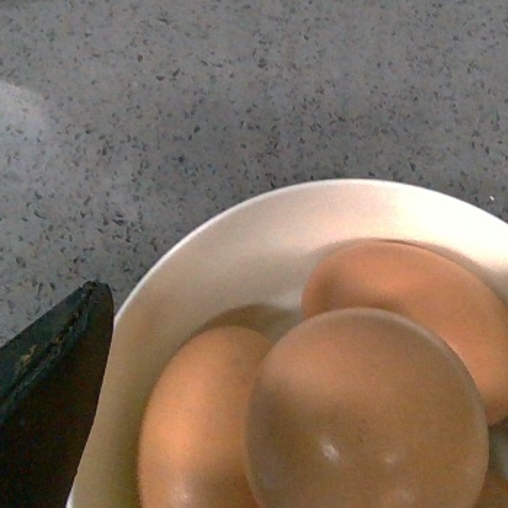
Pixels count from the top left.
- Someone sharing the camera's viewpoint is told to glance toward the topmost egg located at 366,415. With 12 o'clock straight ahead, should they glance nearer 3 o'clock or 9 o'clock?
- 3 o'clock
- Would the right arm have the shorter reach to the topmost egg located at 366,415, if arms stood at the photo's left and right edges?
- Yes
